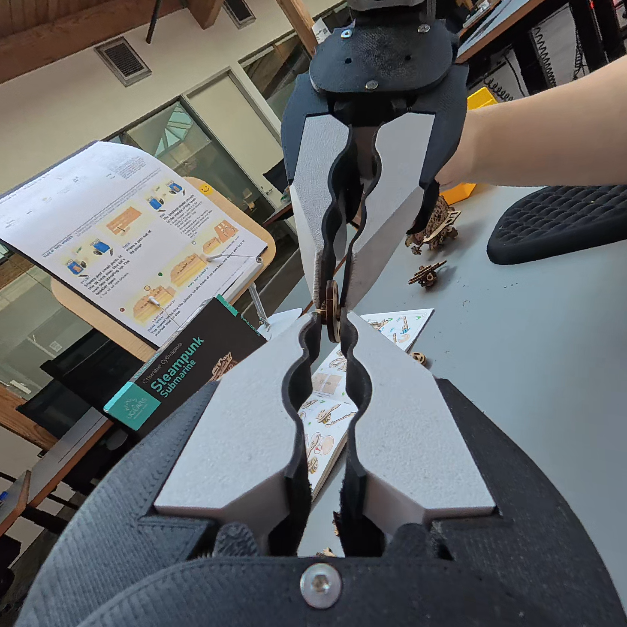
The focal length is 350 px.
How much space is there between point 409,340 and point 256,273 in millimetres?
359

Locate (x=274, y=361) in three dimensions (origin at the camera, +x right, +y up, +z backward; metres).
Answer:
(-0.011, -0.015, -0.103)

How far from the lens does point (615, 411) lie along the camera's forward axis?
0.204 metres

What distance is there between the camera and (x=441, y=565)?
0.048m

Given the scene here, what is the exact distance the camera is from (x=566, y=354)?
0.256 m

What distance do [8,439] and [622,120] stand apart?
4.985 meters

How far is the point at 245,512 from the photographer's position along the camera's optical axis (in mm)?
63

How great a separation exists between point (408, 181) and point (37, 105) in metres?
4.998

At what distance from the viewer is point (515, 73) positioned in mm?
1956

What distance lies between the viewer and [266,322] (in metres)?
0.789

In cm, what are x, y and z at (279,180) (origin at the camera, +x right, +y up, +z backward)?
(-29.7, 121.3, -339.9)

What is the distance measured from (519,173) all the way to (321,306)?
0.738ft

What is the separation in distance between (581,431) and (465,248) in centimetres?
32.1

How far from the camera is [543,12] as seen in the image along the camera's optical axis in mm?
1382

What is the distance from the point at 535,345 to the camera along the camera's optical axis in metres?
0.282

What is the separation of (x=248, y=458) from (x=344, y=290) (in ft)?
0.316

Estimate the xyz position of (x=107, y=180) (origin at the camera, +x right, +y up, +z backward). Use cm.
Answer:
(-36.1, 22.8, -65.8)

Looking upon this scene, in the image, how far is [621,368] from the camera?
0.220 meters
